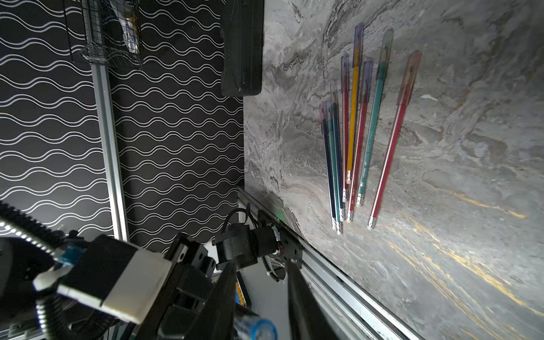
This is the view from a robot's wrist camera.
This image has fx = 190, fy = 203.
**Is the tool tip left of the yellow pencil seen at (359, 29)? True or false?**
true

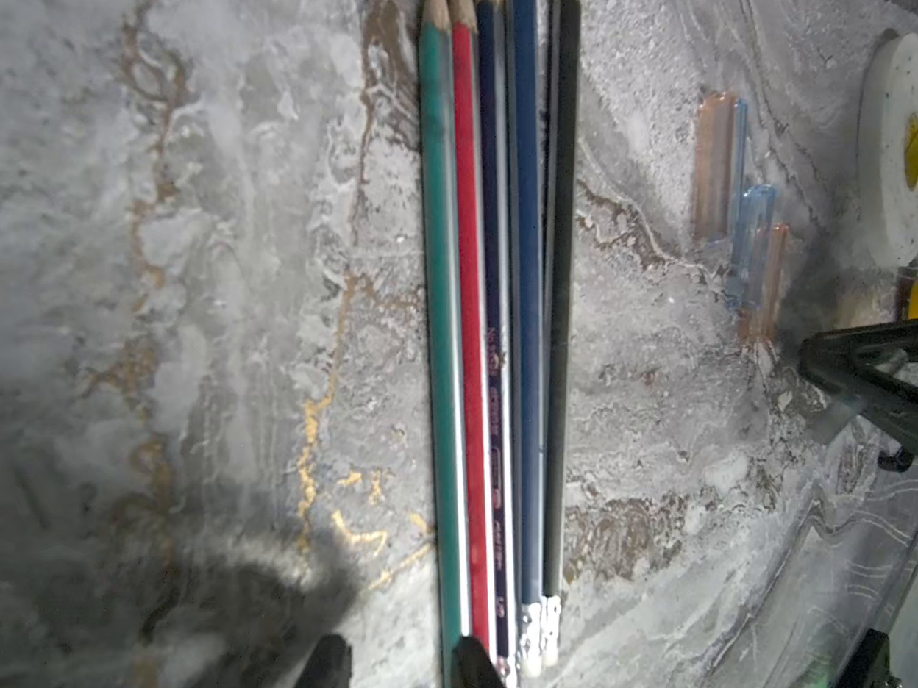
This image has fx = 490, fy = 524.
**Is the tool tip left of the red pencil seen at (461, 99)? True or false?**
true

